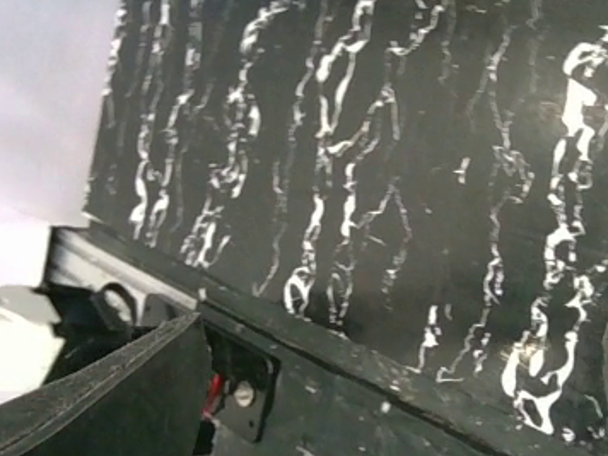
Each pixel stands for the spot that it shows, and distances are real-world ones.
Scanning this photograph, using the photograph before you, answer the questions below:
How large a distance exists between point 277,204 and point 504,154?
21.4 cm

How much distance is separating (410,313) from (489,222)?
0.273 feet

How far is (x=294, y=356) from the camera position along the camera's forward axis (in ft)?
1.858

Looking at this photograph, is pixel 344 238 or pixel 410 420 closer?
pixel 410 420

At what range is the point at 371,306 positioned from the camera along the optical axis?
50.5 centimetres

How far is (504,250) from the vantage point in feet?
1.401

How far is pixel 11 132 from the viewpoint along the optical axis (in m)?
0.836

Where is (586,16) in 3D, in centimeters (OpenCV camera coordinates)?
(15.9, -11.9, 39.8)

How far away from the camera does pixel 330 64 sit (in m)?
0.560

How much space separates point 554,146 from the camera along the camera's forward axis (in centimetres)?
40.7

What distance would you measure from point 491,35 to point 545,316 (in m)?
0.177

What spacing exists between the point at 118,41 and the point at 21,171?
0.580 feet

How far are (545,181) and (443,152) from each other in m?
0.080

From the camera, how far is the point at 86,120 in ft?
2.871

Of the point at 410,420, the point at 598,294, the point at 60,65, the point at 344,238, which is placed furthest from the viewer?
the point at 60,65

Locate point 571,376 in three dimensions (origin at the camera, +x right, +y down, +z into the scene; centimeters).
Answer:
(14.6, 8.1, 38.6)

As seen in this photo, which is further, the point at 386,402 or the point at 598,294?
the point at 386,402

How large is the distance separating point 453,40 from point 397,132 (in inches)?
2.85

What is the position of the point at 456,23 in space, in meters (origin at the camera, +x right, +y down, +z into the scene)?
(0.100, -0.132, 0.470)

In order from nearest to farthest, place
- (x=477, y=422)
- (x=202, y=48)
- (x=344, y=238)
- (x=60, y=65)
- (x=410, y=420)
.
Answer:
(x=477, y=422), (x=410, y=420), (x=344, y=238), (x=202, y=48), (x=60, y=65)

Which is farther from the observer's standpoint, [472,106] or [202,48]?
[202,48]

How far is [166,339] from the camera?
0.130 m

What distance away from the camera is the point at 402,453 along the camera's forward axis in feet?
1.566
